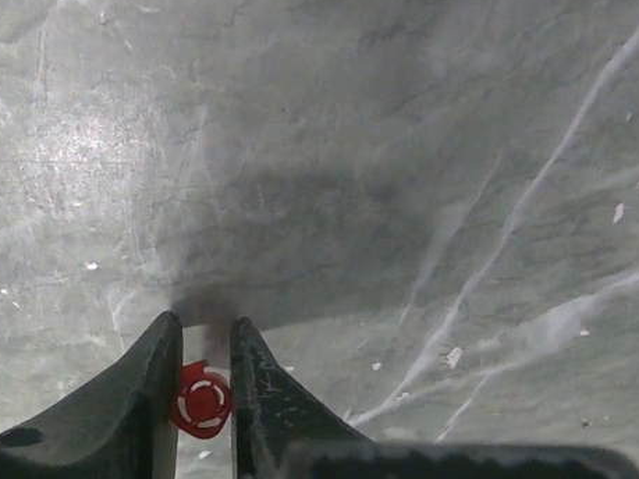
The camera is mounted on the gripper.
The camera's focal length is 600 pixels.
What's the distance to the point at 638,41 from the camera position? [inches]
4.7
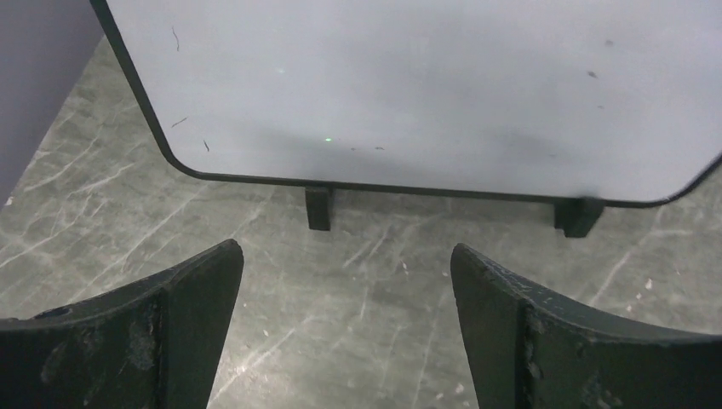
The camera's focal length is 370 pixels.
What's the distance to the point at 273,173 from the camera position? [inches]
8.3
